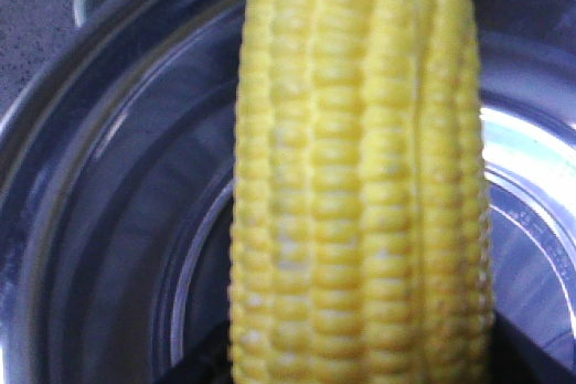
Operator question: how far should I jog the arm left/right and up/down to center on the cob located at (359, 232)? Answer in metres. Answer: Approximately 0.00 m left and 0.04 m up.
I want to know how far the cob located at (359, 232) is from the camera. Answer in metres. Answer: I'd say 0.08 m.
